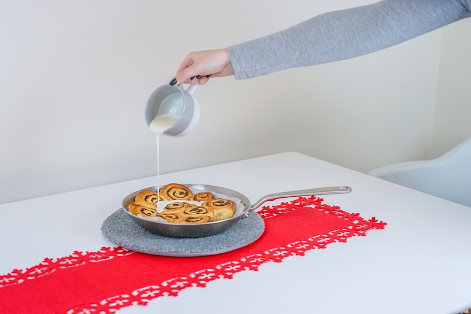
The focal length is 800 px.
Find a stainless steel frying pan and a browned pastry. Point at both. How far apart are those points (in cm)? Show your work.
Stainless steel frying pan: pixel (216, 225), depth ≈ 158.2 cm
Browned pastry: pixel (196, 219), depth ≈ 160.5 cm
Offset across the image ≈ 4.3 cm
Depth offset = 160.5 − 158.2 = 2.3 cm
Straight-line distance = √(offset across the image² + depth offset²) = √(4.3² + 2.3²) = 4.9 cm
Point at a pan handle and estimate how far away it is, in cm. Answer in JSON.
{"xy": [300, 194], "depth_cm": 172.9}
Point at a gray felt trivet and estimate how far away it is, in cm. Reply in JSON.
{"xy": [180, 245], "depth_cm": 157.6}
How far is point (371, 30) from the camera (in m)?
1.76
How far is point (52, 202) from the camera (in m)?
1.88
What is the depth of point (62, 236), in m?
1.67
